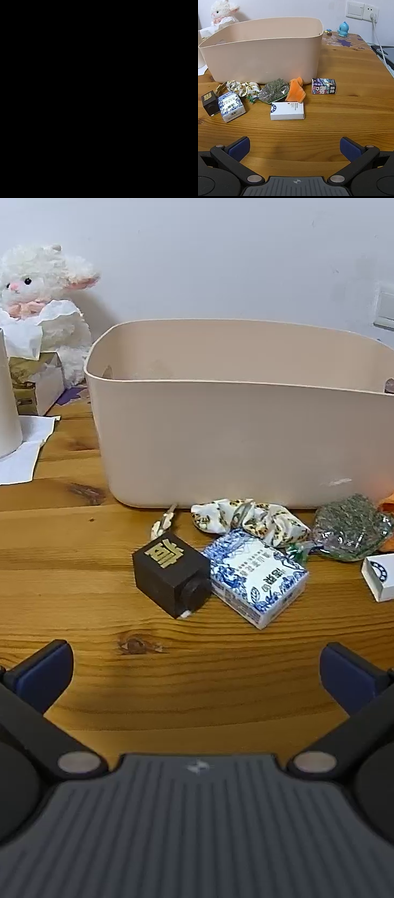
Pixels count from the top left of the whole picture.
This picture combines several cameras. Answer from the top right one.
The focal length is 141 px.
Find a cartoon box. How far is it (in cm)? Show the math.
Position in the image: (323, 86)
Edge pixels: (311, 86), (336, 86)
Span in the image = 336 − 311 = 25 px
Real span ≈ 5.2 cm
Distance from the camera = focal length × real span ÷ span in the image = 141 × 5.2 ÷ 25 = 29.3 cm
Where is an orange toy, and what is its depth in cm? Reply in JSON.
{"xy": [296, 90], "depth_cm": 25.0}
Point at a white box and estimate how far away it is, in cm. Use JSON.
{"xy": [287, 111], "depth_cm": 24.7}
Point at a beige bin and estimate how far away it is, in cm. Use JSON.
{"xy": [263, 54], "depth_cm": 24.9}
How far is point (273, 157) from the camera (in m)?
0.202
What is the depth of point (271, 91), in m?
0.273
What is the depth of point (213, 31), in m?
0.440
